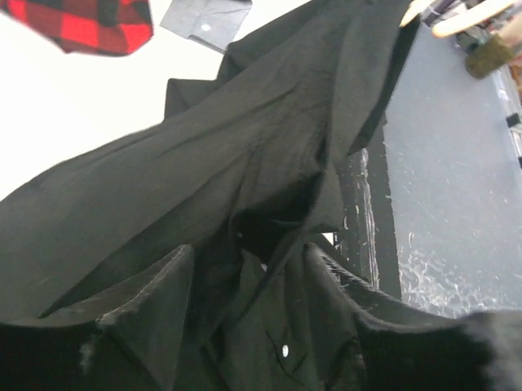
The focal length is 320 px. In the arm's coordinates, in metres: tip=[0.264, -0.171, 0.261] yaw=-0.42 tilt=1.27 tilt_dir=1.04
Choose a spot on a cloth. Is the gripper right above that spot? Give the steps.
Cloth: at (109, 28)
Where the gripper would land: (184, 302)
Offset right in the picture: about -0.139 m
Offset up in the picture: about 0.345 m
Picture right, in the arm's axes = (cos(yaw), sin(yaw)) = (cos(-0.42), sin(-0.42)) = (0.913, -0.408)
Picture up, in the arm's axes = (-sin(yaw), cos(yaw)) = (0.408, 0.913)
Move = offset right * picture right + offset up * picture up = -0.139 * (0.913, -0.408) + 0.345 * (0.408, 0.913) = (0.014, 0.372) m
New position = tip + move = (0.264, -0.171) + (0.014, 0.372) = (0.278, 0.201) m
Length of the move = sqrt(0.014^2 + 0.372^2) = 0.372 m
Lined up (within 0.02 m)? 0.372 >= 0.02, so no
